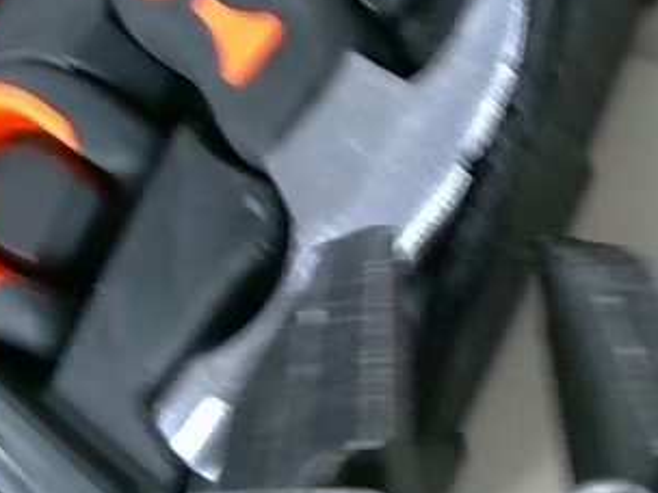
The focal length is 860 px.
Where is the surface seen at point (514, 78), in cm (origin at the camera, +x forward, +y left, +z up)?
(11.3, -2.5, 2.3)

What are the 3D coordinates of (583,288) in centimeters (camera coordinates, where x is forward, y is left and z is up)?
(8.8, -2.7, -0.4)

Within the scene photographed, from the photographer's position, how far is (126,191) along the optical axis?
0.541 feet

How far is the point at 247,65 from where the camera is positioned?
0.144m

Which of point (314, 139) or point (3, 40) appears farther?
point (3, 40)

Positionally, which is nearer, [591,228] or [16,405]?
[591,228]

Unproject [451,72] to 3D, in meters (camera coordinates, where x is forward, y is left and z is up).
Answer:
(0.116, -0.017, 0.024)

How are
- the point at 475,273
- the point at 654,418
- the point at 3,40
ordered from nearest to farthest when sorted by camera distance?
the point at 654,418 < the point at 475,273 < the point at 3,40

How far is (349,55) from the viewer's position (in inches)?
5.33

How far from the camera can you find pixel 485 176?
0.108 m

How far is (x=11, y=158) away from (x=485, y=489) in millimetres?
126

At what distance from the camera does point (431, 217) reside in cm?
10.9

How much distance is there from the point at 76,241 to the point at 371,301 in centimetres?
10.1

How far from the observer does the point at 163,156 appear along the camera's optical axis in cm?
16.0

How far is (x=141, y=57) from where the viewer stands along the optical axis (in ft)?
0.572

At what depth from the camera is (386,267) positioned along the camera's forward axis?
0.314ft

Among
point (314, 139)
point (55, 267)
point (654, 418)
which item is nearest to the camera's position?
point (654, 418)

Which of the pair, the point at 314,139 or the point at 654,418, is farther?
the point at 314,139

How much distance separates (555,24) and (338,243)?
0.040 m

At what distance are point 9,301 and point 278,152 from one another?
6.6 cm

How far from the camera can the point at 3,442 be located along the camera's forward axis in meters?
0.156

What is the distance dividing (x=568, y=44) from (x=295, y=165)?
0.045 metres

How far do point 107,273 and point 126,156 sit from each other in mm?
23
